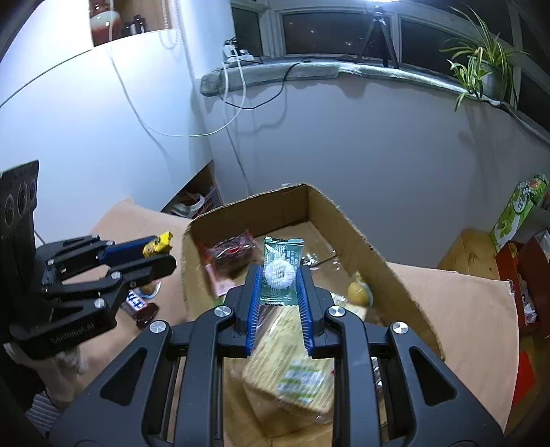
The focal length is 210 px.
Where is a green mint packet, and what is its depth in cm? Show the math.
Location: (275, 249)
Edge pixels: (279, 305), (284, 239)
Apparent size = sqrt((284 - 279)^2 + (305 - 239)^2) = 66 px
Physical size: about 4.2 cm
Distance = focal length * physical size / apparent size = 210 * 4.2 / 66 = 13.4 cm
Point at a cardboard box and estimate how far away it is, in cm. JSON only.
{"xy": [293, 211], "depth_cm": 28.4}
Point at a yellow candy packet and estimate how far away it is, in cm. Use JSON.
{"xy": [161, 244], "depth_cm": 13.8}
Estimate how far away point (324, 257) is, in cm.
24.8
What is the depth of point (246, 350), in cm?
6.8
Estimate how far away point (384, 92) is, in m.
0.399
